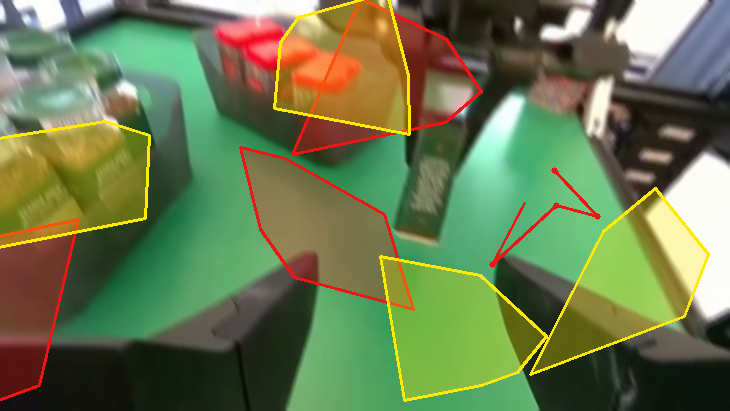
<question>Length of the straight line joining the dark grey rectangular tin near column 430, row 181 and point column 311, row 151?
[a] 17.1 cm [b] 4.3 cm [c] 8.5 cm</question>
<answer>a</answer>
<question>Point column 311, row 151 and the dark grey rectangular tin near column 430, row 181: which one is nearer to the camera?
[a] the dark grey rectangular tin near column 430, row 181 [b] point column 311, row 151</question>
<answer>a</answer>
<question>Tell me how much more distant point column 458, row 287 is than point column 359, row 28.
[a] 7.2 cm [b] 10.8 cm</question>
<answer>a</answer>
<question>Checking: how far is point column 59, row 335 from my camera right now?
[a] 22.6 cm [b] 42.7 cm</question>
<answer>a</answer>
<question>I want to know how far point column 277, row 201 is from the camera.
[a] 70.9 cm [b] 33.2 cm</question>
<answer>b</answer>
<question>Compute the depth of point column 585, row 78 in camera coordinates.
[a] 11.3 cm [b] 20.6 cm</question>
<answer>b</answer>
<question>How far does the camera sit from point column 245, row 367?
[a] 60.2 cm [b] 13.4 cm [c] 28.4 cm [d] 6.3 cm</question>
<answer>d</answer>
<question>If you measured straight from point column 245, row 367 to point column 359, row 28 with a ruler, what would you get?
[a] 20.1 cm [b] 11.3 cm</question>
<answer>a</answer>
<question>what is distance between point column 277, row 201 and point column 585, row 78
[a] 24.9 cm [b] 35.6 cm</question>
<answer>a</answer>
